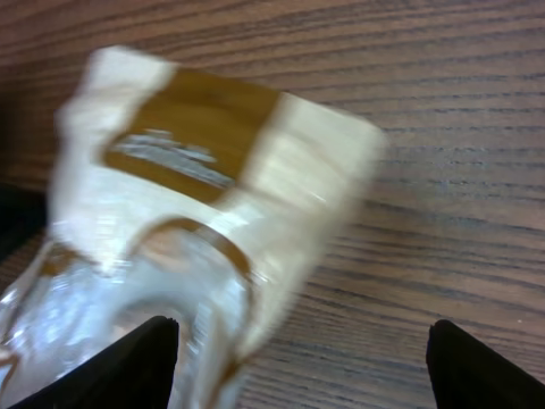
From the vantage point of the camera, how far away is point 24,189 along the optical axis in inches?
8.65

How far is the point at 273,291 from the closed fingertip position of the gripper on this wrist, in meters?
0.076

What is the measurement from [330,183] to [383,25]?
3.02 inches

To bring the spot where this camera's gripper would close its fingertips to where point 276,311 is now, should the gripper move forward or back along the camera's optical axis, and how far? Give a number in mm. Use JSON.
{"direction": "forward", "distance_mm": 75}

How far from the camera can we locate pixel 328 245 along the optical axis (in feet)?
0.538

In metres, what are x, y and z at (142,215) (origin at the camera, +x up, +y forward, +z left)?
(-0.005, 0.185, 0.062)

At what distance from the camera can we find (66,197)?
0.200 meters

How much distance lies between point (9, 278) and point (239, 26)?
0.187 meters

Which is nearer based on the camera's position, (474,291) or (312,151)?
(474,291)

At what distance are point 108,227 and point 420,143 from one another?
15.4 cm

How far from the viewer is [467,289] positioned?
14.5cm

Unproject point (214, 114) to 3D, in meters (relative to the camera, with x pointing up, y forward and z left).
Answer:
(0.044, 0.183, 0.028)

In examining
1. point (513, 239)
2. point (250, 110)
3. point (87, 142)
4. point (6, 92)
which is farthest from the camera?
point (6, 92)

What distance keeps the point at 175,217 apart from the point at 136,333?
0.334 feet

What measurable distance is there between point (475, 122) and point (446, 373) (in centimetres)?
11.0

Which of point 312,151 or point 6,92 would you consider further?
point 6,92

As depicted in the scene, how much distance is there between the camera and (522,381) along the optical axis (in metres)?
0.059

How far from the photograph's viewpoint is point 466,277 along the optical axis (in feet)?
0.477

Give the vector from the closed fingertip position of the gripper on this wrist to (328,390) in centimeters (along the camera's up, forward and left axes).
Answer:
(-4.7, 6.5, -1.7)

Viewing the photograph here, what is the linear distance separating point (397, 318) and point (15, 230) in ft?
0.604

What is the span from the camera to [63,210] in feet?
0.654

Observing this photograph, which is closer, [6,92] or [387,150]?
[387,150]

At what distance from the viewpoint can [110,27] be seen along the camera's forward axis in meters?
0.211

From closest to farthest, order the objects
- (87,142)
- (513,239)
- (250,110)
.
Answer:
1. (513,239)
2. (250,110)
3. (87,142)

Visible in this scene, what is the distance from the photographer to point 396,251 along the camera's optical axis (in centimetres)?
15.4

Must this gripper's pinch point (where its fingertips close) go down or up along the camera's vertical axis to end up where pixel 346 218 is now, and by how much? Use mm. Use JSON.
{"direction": "up", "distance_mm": 28}

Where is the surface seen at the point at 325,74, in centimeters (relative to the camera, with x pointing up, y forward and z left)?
(6.1, 17.1, -2.5)
